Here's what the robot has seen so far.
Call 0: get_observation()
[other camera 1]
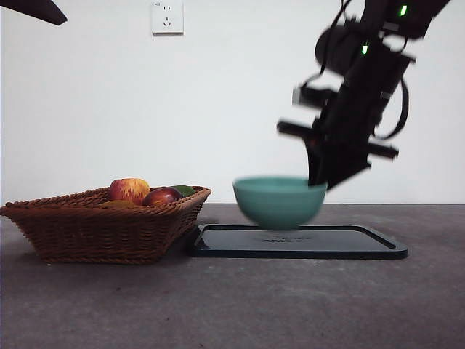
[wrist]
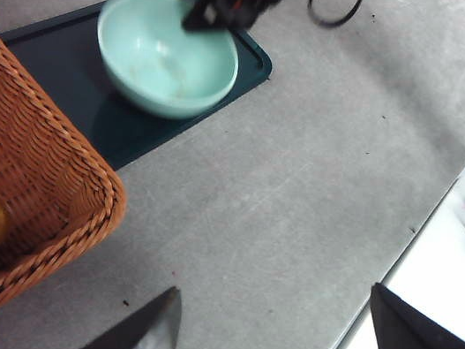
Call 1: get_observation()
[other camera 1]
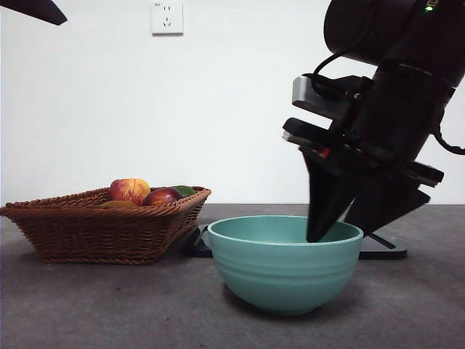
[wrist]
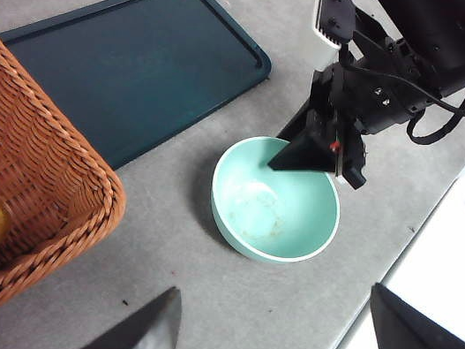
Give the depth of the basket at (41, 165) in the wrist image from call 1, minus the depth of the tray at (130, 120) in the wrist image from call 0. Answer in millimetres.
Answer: -74 millimeters
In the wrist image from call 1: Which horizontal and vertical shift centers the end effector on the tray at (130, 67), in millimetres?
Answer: 151 millimeters to the left; 54 millimeters up
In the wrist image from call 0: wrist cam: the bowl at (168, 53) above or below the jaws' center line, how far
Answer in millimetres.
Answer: 68 millimeters up
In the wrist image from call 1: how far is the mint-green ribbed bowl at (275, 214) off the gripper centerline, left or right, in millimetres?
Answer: 3 millimeters to the left
